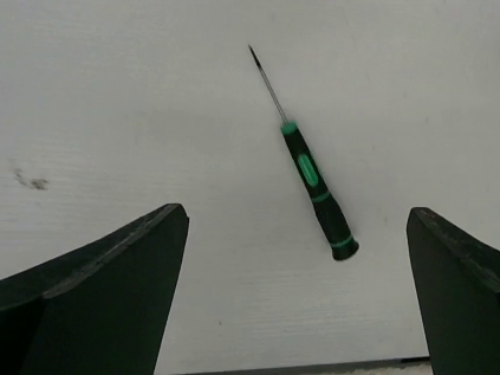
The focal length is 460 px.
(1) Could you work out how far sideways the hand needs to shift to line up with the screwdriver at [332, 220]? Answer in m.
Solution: 0.017 meters right
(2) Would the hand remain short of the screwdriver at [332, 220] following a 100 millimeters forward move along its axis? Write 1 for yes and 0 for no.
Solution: 0
